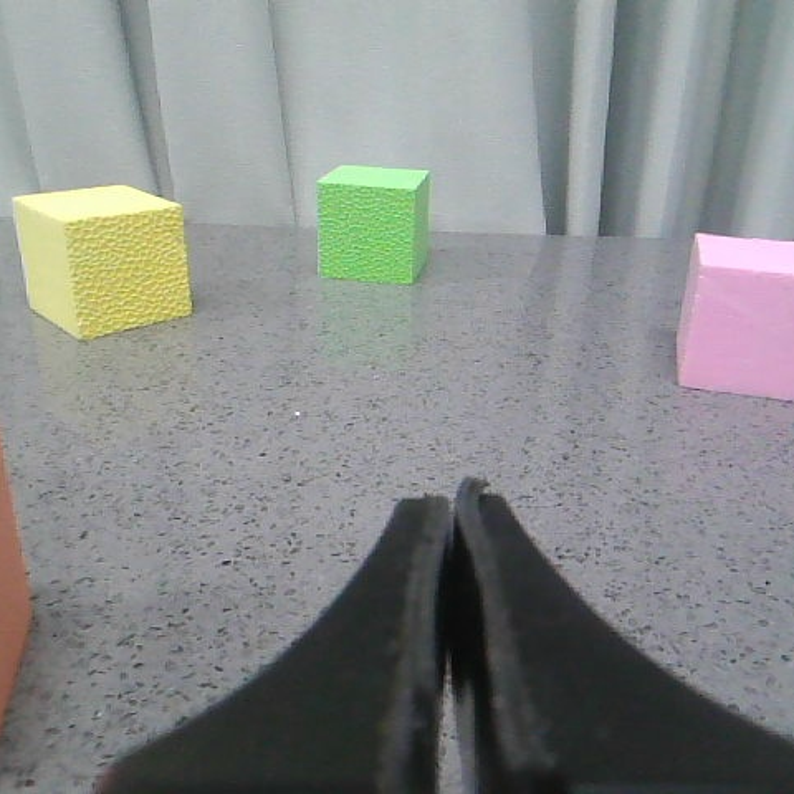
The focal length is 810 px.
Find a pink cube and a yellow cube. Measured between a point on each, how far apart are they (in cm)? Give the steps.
Pink cube: at (766, 301), depth: about 35.6 cm
Yellow cube: at (105, 248), depth: about 39.4 cm
Offset in the image plane: about 30.7 cm
Depth offset = 39.4 - 35.6 = 3.8 cm
Total distance = sqrt(offset in the image plane^2 + depth offset^2) = sqrt(30.7^2 + 3.8^2) = 30.9 cm
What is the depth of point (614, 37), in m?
0.620
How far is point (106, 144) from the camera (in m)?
0.599
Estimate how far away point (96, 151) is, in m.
0.599
